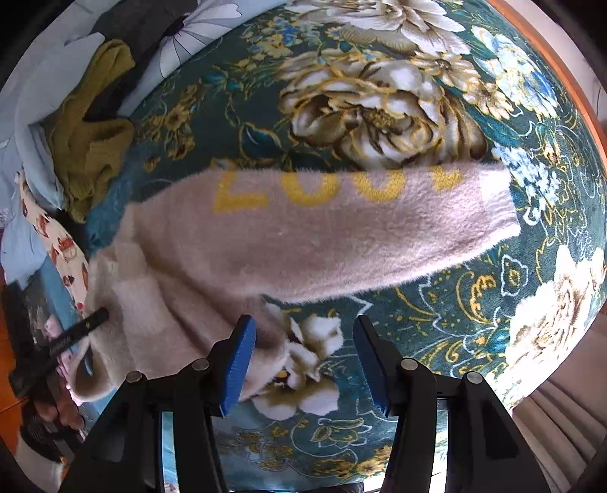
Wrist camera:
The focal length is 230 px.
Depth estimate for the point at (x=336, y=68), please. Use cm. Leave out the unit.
22.4
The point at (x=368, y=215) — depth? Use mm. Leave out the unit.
183
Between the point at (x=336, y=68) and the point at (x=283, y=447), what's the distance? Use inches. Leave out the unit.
19.0
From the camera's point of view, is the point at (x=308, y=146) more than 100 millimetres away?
Yes.
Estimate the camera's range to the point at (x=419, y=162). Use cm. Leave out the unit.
20.1
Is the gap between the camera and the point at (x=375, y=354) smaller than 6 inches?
Yes.
